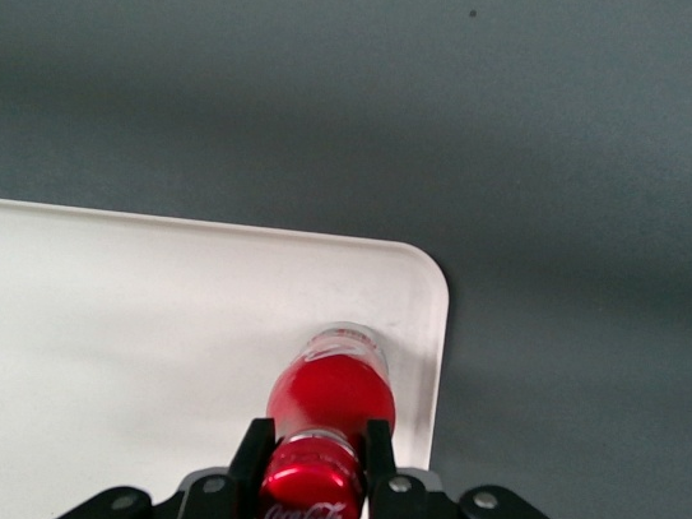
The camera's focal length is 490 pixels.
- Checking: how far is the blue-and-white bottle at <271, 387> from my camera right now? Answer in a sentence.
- There isn't a blue-and-white bottle in this view.
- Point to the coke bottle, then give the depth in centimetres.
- <328, 411>, 15 cm
